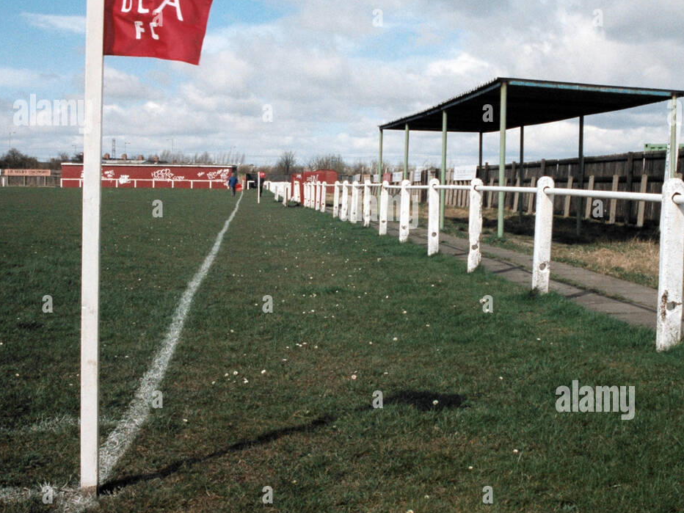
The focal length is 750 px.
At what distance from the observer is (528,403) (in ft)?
14.4

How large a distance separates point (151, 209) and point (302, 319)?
2342 centimetres

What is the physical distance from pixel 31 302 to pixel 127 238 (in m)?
7.94

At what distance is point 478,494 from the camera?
3.19 metres

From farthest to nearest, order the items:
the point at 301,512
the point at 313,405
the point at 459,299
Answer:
the point at 459,299
the point at 313,405
the point at 301,512

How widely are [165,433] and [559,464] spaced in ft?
6.59

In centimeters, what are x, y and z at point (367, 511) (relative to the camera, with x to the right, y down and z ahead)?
(10, 102, 303)

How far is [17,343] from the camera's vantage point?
19.5ft

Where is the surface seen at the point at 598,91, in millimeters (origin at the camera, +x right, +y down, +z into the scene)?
(5075, -3267, 14598)

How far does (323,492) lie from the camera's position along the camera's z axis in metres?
3.22

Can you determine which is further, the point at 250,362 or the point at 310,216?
the point at 310,216

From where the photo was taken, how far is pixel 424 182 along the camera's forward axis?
41.4 meters

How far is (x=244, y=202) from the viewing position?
135ft

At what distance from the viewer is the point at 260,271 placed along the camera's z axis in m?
10.6

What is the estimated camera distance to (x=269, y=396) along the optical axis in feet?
15.2

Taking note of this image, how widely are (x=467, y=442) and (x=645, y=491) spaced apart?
0.92 metres

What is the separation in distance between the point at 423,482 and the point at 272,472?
694 millimetres

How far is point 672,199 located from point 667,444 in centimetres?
232

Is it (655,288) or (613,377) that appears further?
(655,288)

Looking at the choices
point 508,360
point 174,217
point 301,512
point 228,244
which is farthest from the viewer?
point 174,217

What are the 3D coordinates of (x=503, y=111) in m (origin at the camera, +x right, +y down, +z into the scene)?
(3.19, -2.87, 14.69)

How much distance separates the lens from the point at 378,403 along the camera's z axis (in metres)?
4.42

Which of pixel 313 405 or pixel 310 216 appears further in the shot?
pixel 310 216
